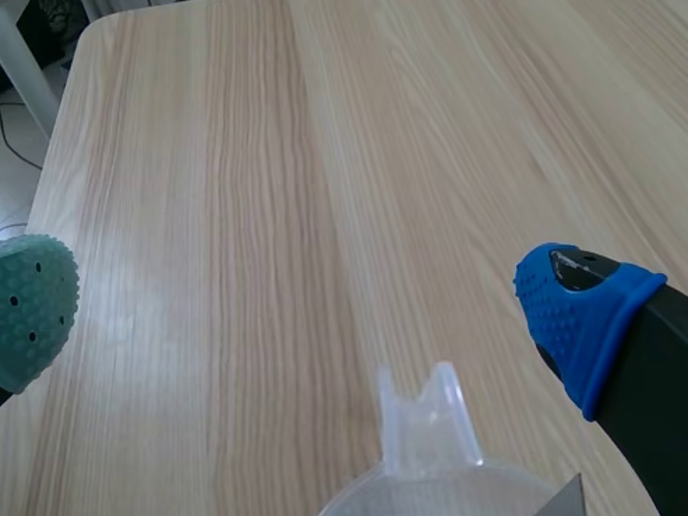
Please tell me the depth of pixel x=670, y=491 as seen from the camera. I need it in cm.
8.0

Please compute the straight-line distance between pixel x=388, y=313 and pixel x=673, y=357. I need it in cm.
23.5

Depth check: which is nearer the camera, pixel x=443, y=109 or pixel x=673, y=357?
pixel x=673, y=357

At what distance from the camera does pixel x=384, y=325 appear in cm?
30.6

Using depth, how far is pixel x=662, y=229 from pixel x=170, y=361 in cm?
30.1

